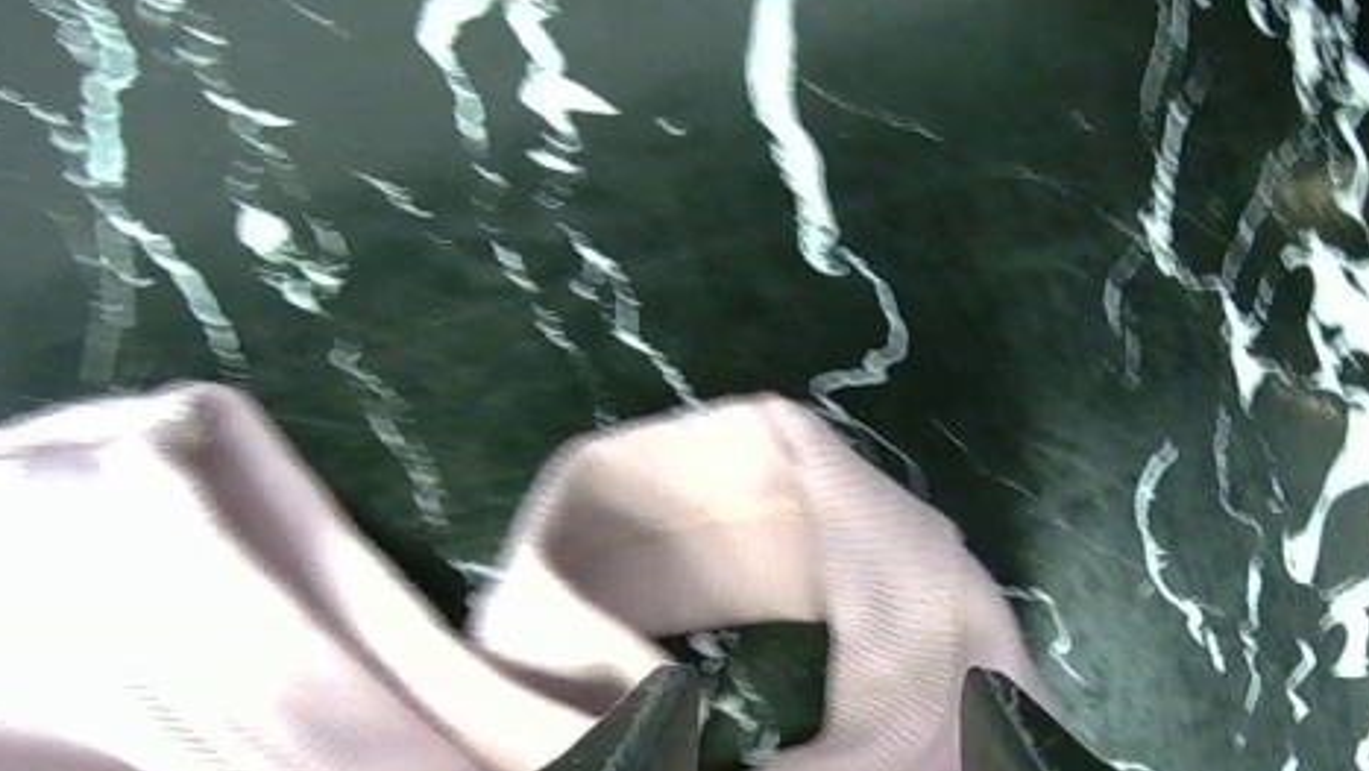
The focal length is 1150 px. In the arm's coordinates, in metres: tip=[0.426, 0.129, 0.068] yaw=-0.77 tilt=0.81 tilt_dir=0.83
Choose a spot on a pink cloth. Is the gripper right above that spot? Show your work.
Pink cloth: at (171, 690)
Where the gripper would land: (836, 651)
Gap right in the image: about -0.113 m
Gap up in the image: about -0.006 m
Image right, in the arm's axes = (cos(yaw), sin(yaw)) = (cos(-0.77), sin(-0.77)) = (0.718, -0.696)
Image up, in the arm's axes = (-sin(yaw), cos(yaw)) = (0.696, 0.718)
Move = gap right * image right + gap up * image up = -0.113 * (0.718, -0.696) + (-0.006) * (0.696, 0.718) = (-0.085, 0.074) m
Target = tip + move = (0.426, 0.129) + (-0.085, 0.074) = (0.341, 0.203) m
Length of the move = sqrt((-0.085)^2 + 0.074^2) = 0.113 m
Lined up (within 0.02 m)? 0.113 >= 0.02, so no
